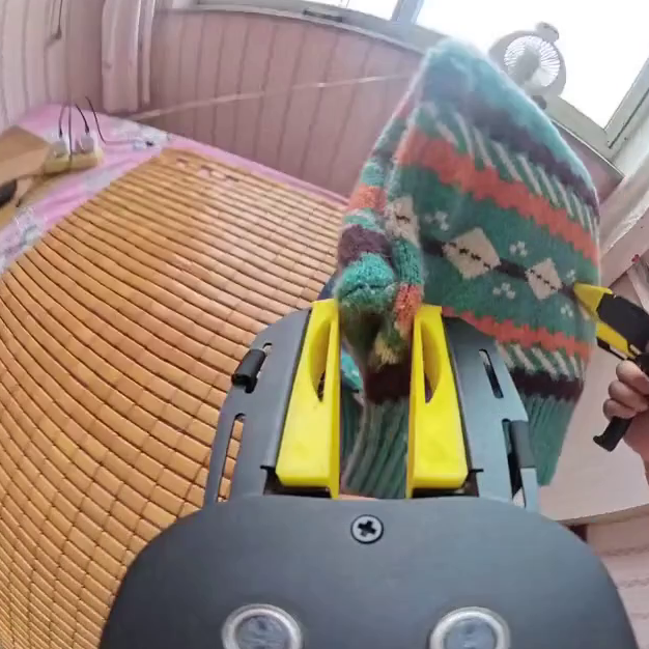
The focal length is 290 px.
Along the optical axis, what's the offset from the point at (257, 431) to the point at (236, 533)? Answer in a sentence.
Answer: That's about -2.5 cm.
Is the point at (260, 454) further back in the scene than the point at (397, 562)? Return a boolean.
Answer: true
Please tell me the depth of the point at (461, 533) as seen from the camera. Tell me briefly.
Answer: Depth: 4.4 cm.
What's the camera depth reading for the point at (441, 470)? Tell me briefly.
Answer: Roughly 6.2 cm.
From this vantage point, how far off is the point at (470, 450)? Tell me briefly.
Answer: 6.4 cm.
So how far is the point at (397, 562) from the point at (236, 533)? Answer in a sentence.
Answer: I'd say 3.1 cm.
